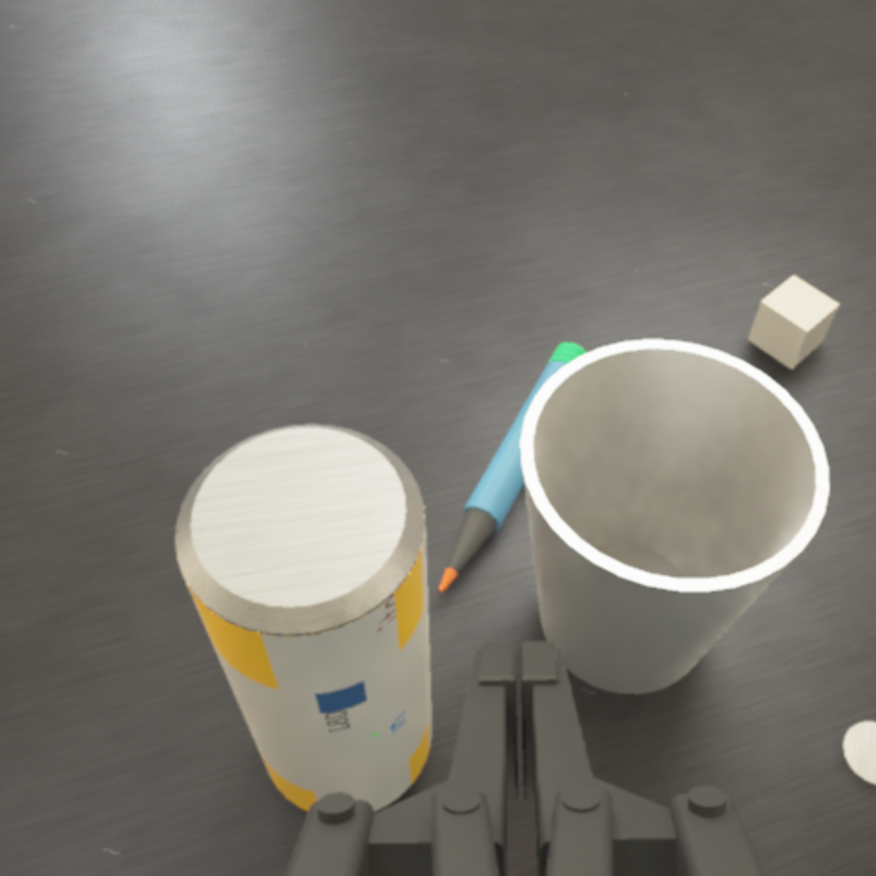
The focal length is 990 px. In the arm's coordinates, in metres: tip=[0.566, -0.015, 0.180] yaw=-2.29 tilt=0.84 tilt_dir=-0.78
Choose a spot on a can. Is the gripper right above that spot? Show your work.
Can: at (318, 606)
Spot straight below the gripper: below the picture
Offset right in the picture: about -0.039 m
Offset up in the picture: about 0.026 m
Picture right, in the arm's axes = (cos(yaw), sin(yaw)) = (cos(-2.29), sin(-2.29)) = (-0.659, -0.752)
Picture up, in the arm's axes = (-sin(yaw), cos(yaw)) = (0.752, -0.659)
Move = offset right * picture right + offset up * picture up = -0.039 * (-0.659, -0.752) + 0.026 * (0.752, -0.659) = (0.045, 0.012) m
New position = tip + move = (0.566, -0.015) + (0.045, 0.012) = (0.611, -0.003) m
Length of the move = sqrt(0.045^2 + 0.012^2) = 0.047 m
Lined up (within 0.02 m)? 0.047 >= 0.02, so no
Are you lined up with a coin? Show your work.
Coin: at (875, 754)
Spot straight below the gripper: below the picture
Offset right in the picture: about 0.125 m
Offset up in the picture: about 0.042 m
Picture right, in the arm's axes = (cos(yaw), sin(yaw)) = (cos(-2.29), sin(-2.29)) = (-0.659, -0.752)
Picture up, in the arm's axes = (-sin(yaw), cos(yaw)) = (0.752, -0.659)
Move = offset right * picture right + offset up * picture up = 0.125 * (-0.659, -0.752) + 0.042 * (0.752, -0.659) = (-0.051, -0.122) m
New position = tip + move = (0.566, -0.015) + (-0.051, -0.122) = (0.515, -0.137) m
Length of the move = sqrt((-0.051)^2 + (-0.122)^2) = 0.132 m
Lined up (within 0.02 m)? 0.132 >= 0.02, so no
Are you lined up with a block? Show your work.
Block: at (792, 322)
Spot straight below the gripper: below the picture
Offset right in the picture: about 0.125 m
Offset up in the picture: about 0.214 m
Picture right, in the arm's axes = (cos(yaw), sin(yaw)) = (cos(-2.29), sin(-2.29)) = (-0.659, -0.752)
Picture up, in the arm's axes = (-sin(yaw), cos(yaw)) = (0.752, -0.659)
Move = offset right * picture right + offset up * picture up = 0.125 * (-0.659, -0.752) + 0.214 * (0.752, -0.659) = (0.079, -0.235) m
New position = tip + move = (0.566, -0.015) + (0.079, -0.235) = (0.645, -0.250) m
Length of the move = sqrt(0.079^2 + (-0.235)^2) = 0.248 m
Lined up (within 0.02 m)? 0.248 >= 0.02, so no
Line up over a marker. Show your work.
Marker: at (500, 477)
Spot straight below the gripper: below the picture
Offset right in the picture: about 0.004 m
Offset up in the picture: about 0.140 m
Picture right, in the arm's axes = (cos(yaw), sin(yaw)) = (cos(-2.29), sin(-2.29)) = (-0.659, -0.752)
Picture up, in the arm's axes = (-sin(yaw), cos(yaw)) = (0.752, -0.659)
Move = offset right * picture right + offset up * picture up = 0.004 * (-0.659, -0.752) + 0.140 * (0.752, -0.659) = (0.103, -0.095) m
New position = tip + move = (0.566, -0.015) + (0.103, -0.095) = (0.669, -0.110) m
Length of the move = sqrt(0.103^2 + (-0.095)^2) = 0.140 m
Already lined up (within 0.02 m)? 0.140 >= 0.02, so no
